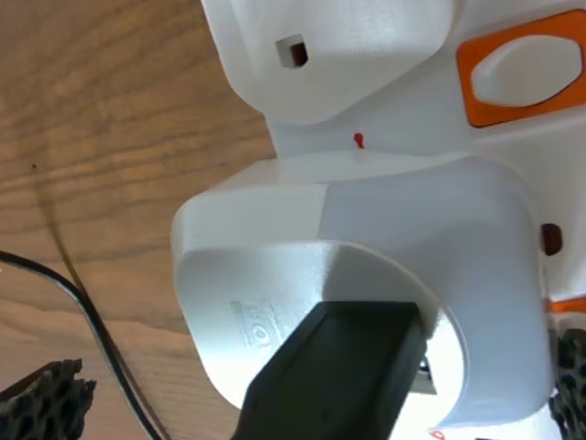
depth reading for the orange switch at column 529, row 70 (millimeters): 79
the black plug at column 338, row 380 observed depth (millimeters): 54
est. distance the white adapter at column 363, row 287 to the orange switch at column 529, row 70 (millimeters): 47
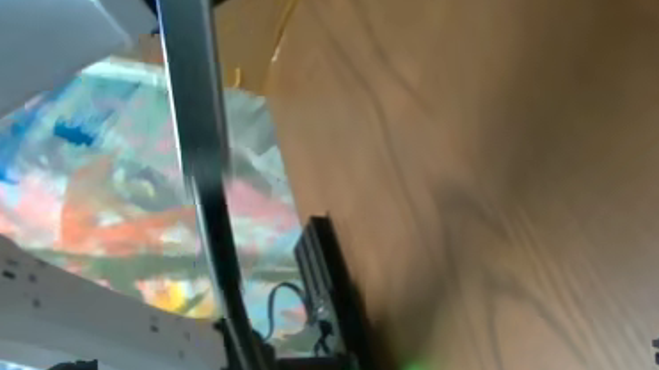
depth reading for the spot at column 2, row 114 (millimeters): 273
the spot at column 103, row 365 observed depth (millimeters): 384
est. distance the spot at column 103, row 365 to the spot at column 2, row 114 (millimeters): 187
